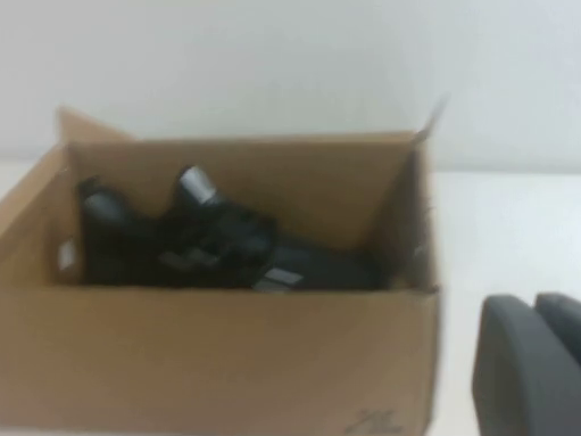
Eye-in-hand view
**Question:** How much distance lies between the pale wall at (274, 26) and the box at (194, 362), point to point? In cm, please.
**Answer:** Around 43.7 centimeters, point to point.

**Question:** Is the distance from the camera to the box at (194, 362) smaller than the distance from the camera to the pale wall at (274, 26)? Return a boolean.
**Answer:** True

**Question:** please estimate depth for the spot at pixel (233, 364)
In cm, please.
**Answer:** Roughly 41.9 centimeters from the viewpoint.

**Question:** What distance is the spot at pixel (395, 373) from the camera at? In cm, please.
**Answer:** It's about 41.0 centimeters away.

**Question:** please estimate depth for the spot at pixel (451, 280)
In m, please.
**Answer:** It's roughly 0.615 meters from the lens.

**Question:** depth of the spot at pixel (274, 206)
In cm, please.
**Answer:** Maybe 60.2 centimeters.

